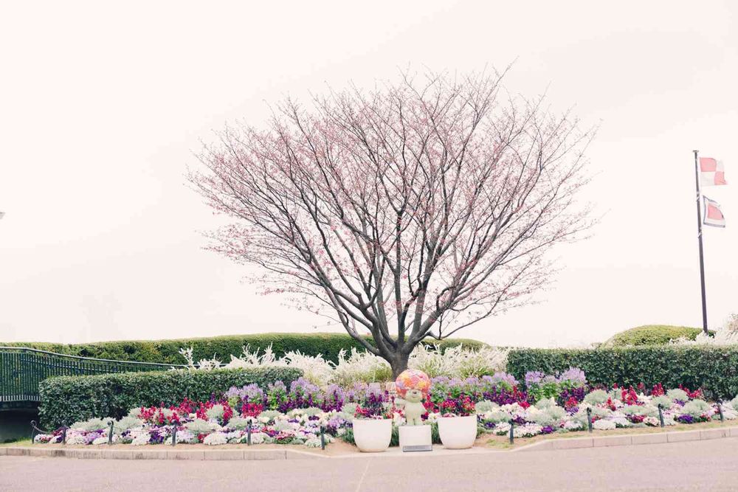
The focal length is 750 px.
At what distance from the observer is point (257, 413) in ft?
44.5

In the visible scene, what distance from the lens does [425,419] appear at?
1326 centimetres

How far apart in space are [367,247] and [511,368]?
4.10m

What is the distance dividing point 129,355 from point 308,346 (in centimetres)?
536

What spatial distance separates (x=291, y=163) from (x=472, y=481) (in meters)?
9.81

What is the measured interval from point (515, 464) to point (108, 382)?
879cm

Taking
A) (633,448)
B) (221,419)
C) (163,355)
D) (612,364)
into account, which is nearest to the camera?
(633,448)

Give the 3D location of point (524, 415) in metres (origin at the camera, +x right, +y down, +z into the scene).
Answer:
(2.67, 2.92, 12.93)

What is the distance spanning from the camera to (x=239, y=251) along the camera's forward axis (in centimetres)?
1764

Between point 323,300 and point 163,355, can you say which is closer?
point 323,300

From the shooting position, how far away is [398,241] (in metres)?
16.6

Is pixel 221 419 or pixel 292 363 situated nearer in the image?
pixel 221 419

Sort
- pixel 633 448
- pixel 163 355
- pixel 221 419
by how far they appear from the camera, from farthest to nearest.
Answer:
pixel 163 355 > pixel 221 419 > pixel 633 448

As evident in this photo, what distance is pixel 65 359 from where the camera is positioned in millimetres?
17484

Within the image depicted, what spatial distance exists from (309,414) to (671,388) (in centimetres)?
763

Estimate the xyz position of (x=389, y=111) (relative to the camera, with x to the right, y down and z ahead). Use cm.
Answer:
(45, -298, 1672)

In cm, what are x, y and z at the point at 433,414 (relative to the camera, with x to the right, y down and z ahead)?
(116, 302, 1351)

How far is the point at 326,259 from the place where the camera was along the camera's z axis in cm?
1694

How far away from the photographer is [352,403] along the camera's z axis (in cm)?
1398

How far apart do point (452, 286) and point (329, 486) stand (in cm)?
855

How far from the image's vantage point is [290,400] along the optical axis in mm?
14211

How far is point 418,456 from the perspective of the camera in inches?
440

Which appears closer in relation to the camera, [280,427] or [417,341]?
[280,427]
